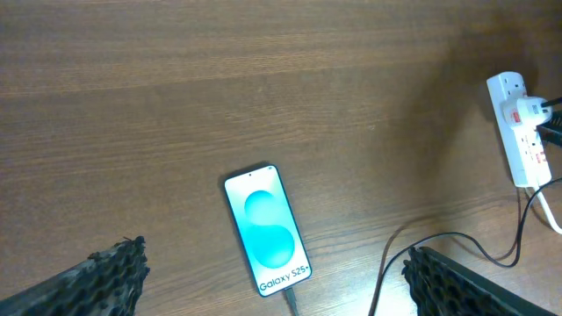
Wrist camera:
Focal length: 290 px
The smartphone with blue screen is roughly 7 cm across.
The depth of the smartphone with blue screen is 37 cm.
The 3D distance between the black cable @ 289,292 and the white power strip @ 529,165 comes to 46 cm.
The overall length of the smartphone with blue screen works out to 16 cm.
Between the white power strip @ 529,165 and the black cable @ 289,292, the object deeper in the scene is the white power strip.
